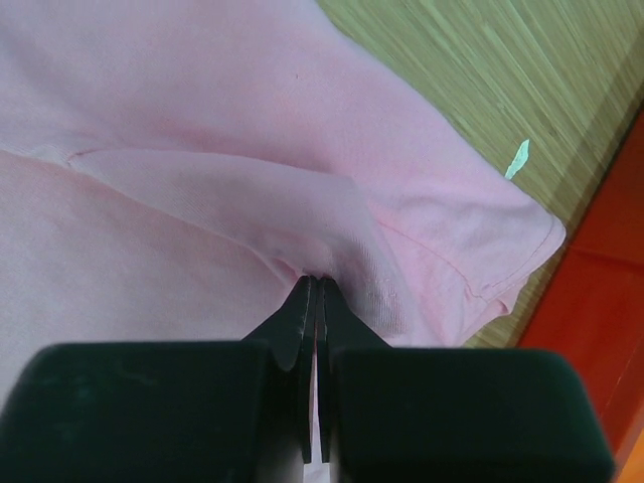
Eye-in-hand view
Prompt: Judging by depth only, is the spot at pixel x=580, y=298 nearer to the viewer than the spot at pixel x=22, y=74? Return a boolean.
Response: False

Prompt: Along the optical axis, what's the offset from the spot at pixel x=317, y=57 to the spot at pixel x=614, y=242?
Response: ~87 mm.

Prompt: Depth check: which is nearer the camera, the spot at pixel x=459, y=68 or the spot at pixel x=567, y=299?
Response: The spot at pixel x=459, y=68.

Prompt: Report the depth value at the spot at pixel x=16, y=331.
Response: ~125 mm.

Prompt: how far apart the spot at pixel x=614, y=242 and the spot at pixel x=567, y=299
Response: ~43 mm.

Prompt: I want to know how far the spot at pixel x=580, y=298 is from the spot at pixel x=317, y=57.
Response: ~208 mm.

Prompt: Work out how far the spot at pixel x=16, y=331 is from the spot at pixel x=459, y=68.
Response: ~209 mm.

